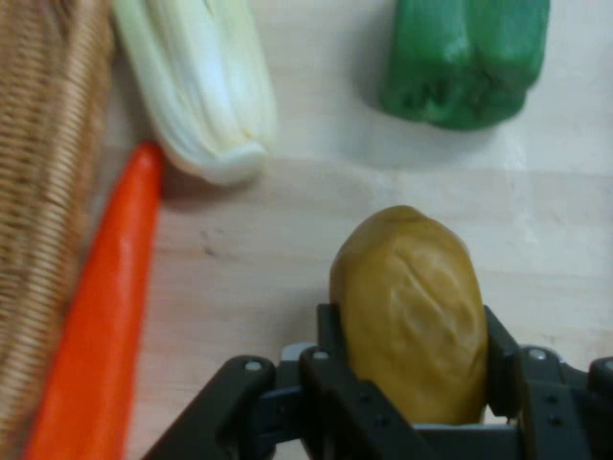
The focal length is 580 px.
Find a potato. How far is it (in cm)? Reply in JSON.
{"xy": [411, 308], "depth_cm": 15.2}
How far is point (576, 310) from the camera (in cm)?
26.2
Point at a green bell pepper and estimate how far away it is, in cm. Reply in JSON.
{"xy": [465, 57], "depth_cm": 23.0}
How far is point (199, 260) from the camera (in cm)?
26.9
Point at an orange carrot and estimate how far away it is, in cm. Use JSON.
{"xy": [95, 325], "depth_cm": 23.7}
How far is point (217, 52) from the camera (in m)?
0.25
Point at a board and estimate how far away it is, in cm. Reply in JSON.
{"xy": [287, 248], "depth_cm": 26.9}
